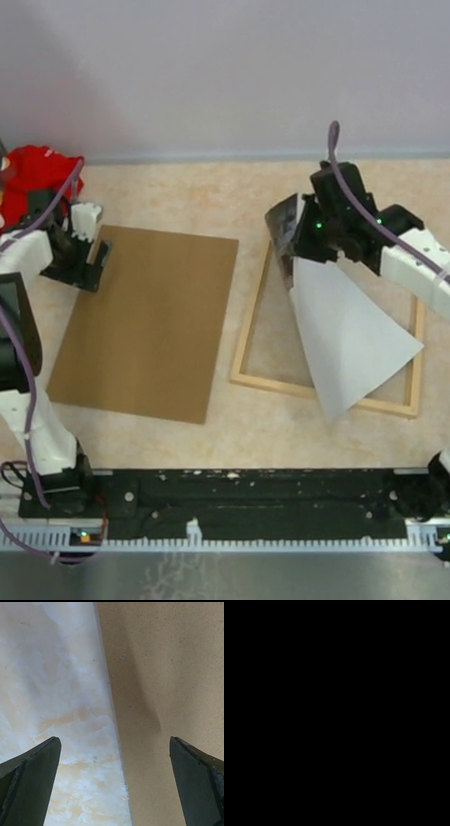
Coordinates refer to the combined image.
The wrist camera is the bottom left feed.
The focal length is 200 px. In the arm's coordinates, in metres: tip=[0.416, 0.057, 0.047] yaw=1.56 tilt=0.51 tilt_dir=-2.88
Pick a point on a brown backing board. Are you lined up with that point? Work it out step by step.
Brown backing board: pixel (217, 672)
Spot straight below the gripper: (119, 726)
Offset right in the image ≈ 0.070 m
Offset up in the image ≈ 0.049 m
Image right, in the arm's axes = (cos(yaw), sin(yaw)) = (cos(1.56), sin(1.56)) = (0.011, 1.000)
Image up, in the arm's axes = (-sin(yaw), cos(yaw)) = (-1.000, 0.011)
Move = offset right × image right + offset up × image up = 0.070 × (0.011, 1.000) + 0.049 × (-1.000, 0.011) = (-0.048, 0.071) m
Target = tip + move = (0.416, 0.057) + (-0.048, 0.071) = (0.368, 0.128) m
Length of the move = √((-0.048)² + 0.071²) = 0.086 m
Lined up (within 0.02 m)? 0.086 ≥ 0.02, so no
